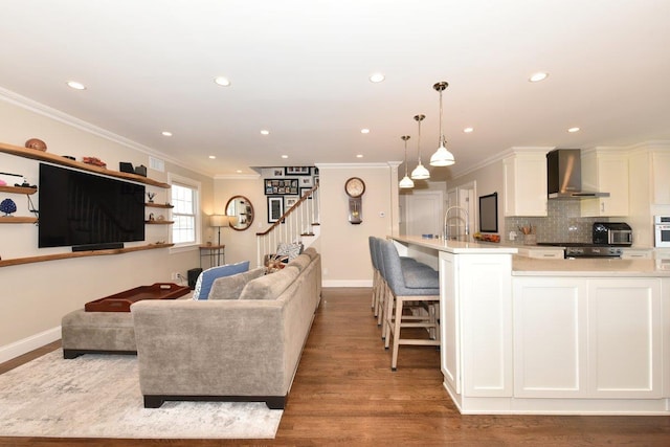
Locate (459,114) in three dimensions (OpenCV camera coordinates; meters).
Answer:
(1.40, -1.23, 3.07)

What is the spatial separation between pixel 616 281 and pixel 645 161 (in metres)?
4.00

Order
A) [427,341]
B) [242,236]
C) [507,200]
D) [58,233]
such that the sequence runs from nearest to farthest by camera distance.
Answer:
[427,341] < [58,233] < [507,200] < [242,236]

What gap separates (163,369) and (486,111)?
375 cm

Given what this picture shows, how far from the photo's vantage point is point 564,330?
174 cm

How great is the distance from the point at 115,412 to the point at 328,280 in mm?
3873

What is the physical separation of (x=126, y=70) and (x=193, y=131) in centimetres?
142

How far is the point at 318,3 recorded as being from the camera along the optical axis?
1.54 metres

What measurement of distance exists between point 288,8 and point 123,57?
1357 millimetres

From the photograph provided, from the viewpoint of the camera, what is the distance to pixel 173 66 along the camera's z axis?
2123 mm

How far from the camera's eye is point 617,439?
1.57 metres

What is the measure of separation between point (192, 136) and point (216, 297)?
8.94 ft

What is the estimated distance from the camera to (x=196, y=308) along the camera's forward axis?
5.88ft

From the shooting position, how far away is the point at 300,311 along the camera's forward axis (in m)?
2.42

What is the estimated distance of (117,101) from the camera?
2.69 metres

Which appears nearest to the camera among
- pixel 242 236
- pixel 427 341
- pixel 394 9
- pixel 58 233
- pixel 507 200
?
pixel 394 9

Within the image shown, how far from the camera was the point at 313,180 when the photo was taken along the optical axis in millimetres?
6652

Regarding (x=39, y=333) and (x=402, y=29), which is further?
(x=39, y=333)

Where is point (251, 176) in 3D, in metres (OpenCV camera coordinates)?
(-2.03, -1.15, 6.65)

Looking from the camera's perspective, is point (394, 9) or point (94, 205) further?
point (94, 205)

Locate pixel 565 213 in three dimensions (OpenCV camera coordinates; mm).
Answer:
(4123, -187, 4859)

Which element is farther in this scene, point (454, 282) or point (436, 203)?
point (436, 203)

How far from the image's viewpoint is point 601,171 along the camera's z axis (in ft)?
14.4
